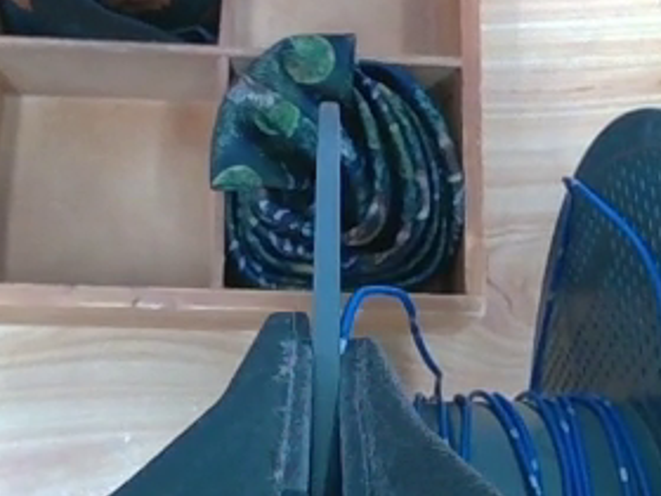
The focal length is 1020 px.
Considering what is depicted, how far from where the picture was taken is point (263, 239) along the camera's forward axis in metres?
0.333

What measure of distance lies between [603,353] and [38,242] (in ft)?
0.784

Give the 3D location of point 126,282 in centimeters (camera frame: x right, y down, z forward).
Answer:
(-7.4, 1.2, 37.2)

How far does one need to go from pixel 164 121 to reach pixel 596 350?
231mm

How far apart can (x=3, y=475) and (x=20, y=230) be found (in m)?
0.087

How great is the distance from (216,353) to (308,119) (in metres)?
0.101

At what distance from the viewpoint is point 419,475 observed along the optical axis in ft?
0.300

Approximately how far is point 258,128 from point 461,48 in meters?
0.081

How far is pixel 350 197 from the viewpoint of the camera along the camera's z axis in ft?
1.077

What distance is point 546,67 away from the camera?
41.1 cm

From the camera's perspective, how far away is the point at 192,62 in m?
0.355

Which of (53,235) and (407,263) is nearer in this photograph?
(407,263)

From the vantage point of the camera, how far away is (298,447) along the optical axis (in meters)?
0.099

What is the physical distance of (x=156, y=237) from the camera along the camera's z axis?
1.235 feet

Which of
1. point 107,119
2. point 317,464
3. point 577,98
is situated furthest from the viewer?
point 577,98

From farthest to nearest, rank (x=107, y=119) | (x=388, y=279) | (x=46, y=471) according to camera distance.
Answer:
1. (x=107, y=119)
2. (x=46, y=471)
3. (x=388, y=279)

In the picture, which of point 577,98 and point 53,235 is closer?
point 53,235

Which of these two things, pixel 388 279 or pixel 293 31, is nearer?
pixel 388 279

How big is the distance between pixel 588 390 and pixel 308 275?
0.498 feet

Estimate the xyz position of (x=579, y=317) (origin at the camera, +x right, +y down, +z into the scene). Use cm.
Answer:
(5.1, 1.4, 21.0)

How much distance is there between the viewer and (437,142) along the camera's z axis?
0.347m

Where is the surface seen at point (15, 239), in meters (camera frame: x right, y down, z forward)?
(-0.115, -0.003, 0.372)

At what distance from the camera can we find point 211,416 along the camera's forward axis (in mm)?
107
